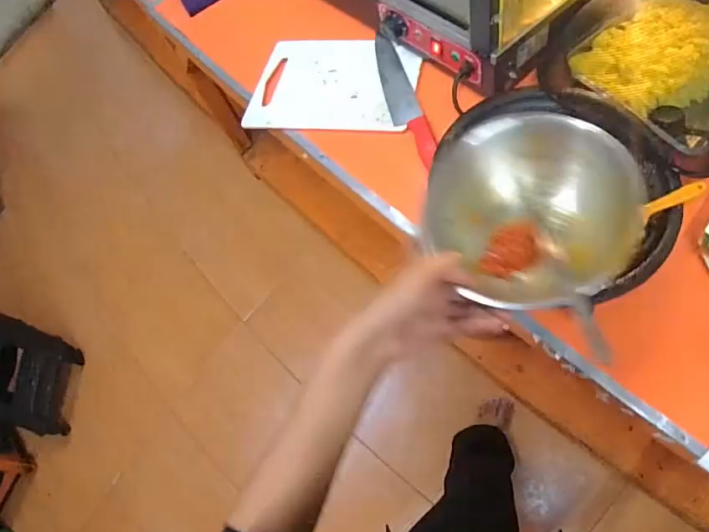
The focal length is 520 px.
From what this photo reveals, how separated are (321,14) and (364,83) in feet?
0.886

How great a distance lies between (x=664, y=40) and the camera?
67.7 cm

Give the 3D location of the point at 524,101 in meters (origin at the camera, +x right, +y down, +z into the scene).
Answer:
(0.248, -0.249, 0.719)

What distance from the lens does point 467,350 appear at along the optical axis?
128.6 centimetres

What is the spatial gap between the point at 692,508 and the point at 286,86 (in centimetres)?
133.1

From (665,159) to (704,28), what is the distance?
28.6 centimetres

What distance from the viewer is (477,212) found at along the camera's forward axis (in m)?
0.485

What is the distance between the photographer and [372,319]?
38.7 centimetres

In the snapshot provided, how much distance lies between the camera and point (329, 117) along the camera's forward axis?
32.56 inches

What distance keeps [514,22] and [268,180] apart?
1.105 meters

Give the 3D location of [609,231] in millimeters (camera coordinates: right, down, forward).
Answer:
(210, -28, 389)

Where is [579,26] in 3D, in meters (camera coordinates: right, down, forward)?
(0.336, -0.382, 0.692)

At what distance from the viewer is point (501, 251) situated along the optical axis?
0.491 m

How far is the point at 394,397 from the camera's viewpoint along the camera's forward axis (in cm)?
138.2

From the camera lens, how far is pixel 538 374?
120.9cm

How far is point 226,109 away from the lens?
1.433 metres
